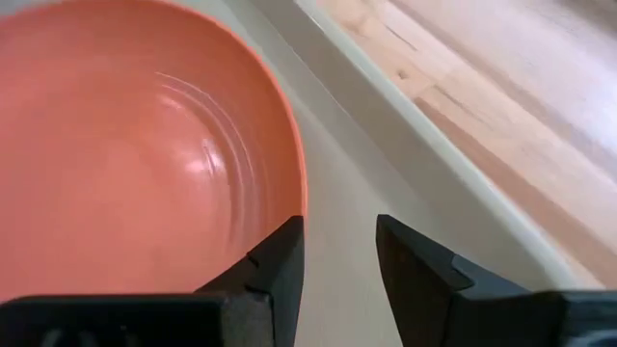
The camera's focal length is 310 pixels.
- Can you see whether the spot at pixel column 67, row 110 or the spot at pixel column 138, row 289 is farther from the camera?
- The spot at pixel column 67, row 110, by depth.
- Can you see whether the spot at pixel column 130, row 42 or the spot at pixel column 269, row 29 is farther from the camera?
- The spot at pixel column 269, row 29, by depth.
- Is the spot at pixel column 222, row 157 nearer than 3.3 in to the camera or not? Return a boolean.
- False
- Please report the distance between the lens and the spot at pixel column 258, row 170.
- 6.2 in or so.
- Distance of the spot at pixel column 532, row 173 from the lens?
- I'd say 6.1 in.
